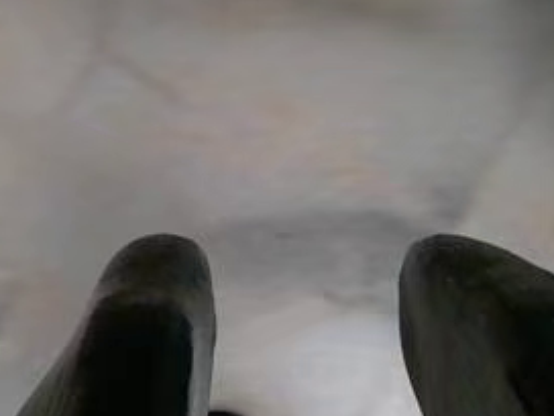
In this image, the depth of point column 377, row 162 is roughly 66.8 cm.
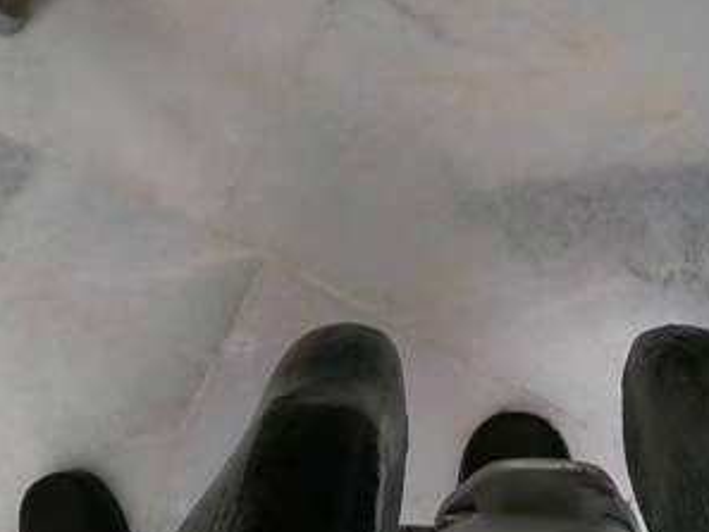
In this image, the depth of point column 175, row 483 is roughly 63.5 cm.
